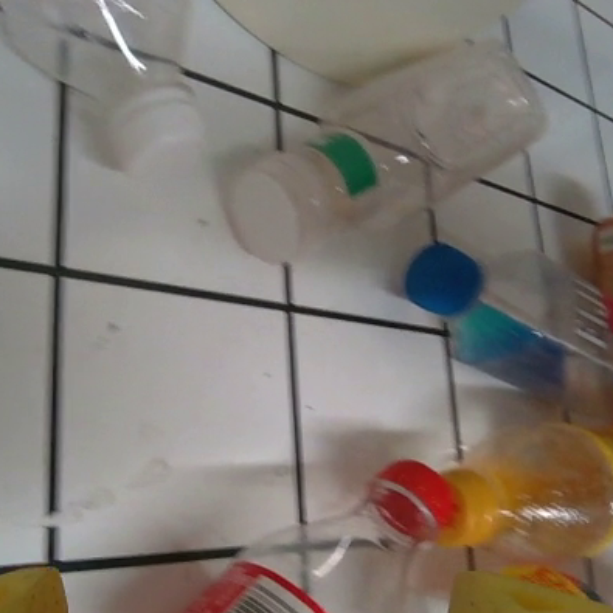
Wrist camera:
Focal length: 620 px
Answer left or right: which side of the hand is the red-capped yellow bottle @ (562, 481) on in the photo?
Right
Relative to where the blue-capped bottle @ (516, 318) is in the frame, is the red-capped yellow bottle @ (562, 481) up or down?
Down
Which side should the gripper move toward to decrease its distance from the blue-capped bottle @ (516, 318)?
Right
